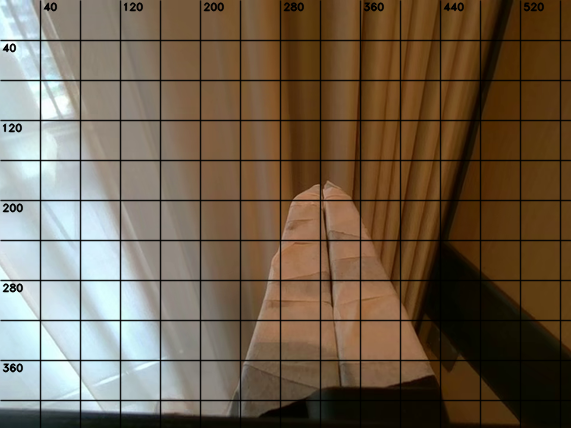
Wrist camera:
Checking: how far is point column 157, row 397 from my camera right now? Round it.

92 cm.

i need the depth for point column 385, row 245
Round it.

66 cm.

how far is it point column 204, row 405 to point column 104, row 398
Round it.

24 cm.

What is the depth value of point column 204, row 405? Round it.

95 cm.

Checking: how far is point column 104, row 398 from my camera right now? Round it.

84 cm.

